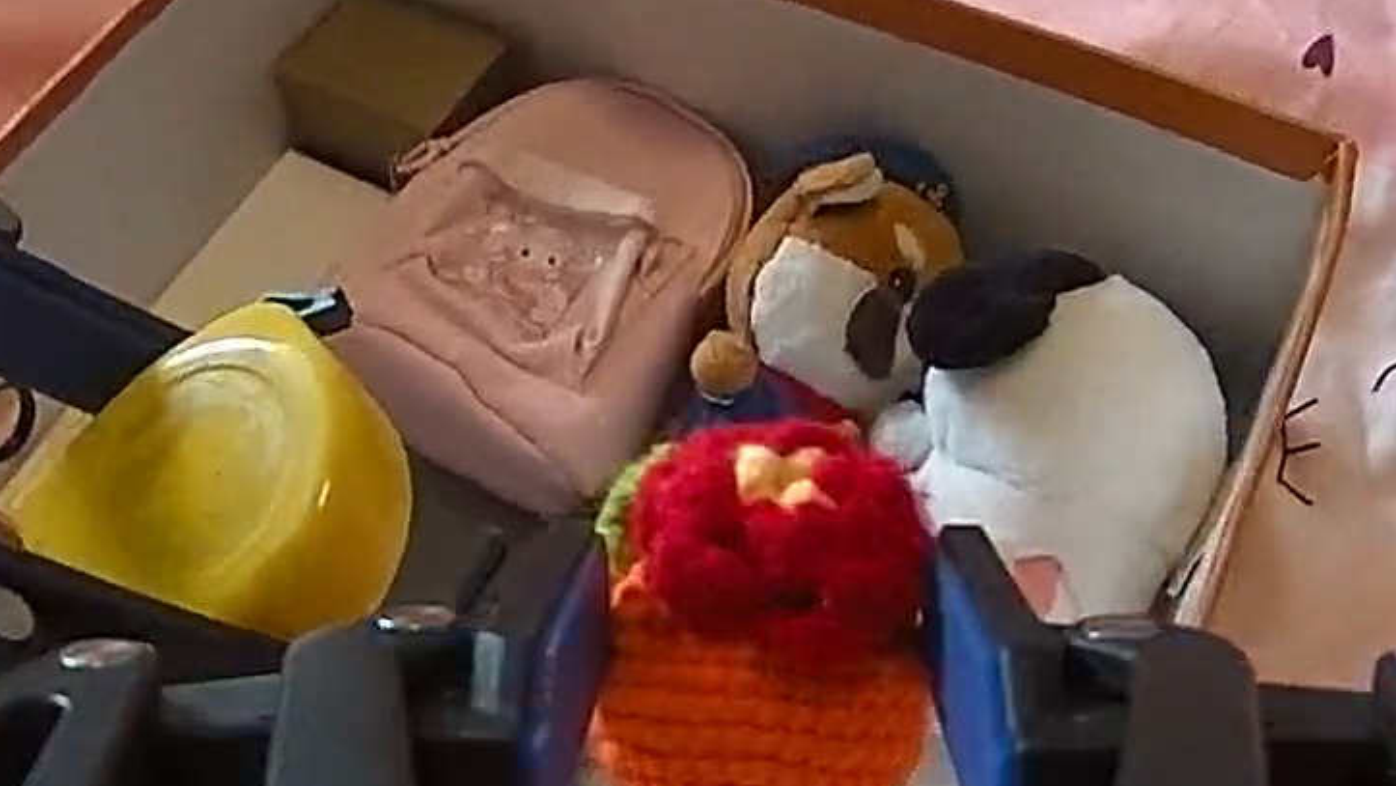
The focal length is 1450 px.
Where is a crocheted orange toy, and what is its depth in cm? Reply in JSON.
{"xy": [757, 715], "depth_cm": 12.7}
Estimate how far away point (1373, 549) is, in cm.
36.2
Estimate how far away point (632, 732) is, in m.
0.128
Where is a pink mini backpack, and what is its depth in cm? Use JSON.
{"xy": [543, 261], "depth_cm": 36.6}
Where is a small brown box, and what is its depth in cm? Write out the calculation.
Position in the image: (383, 78)
Edge pixels: (308, 152), (450, 16)
Size in pixels = √((450 - 308)² + (152 - 16)²) = 197 px
True size ≈ 6.0 cm
Depth = focal length · true size / size in pixels = 1450 · 6.0 / 197 = 44.2 cm
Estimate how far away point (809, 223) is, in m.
0.350
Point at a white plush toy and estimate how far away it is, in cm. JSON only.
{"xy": [1068, 427], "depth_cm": 30.9}
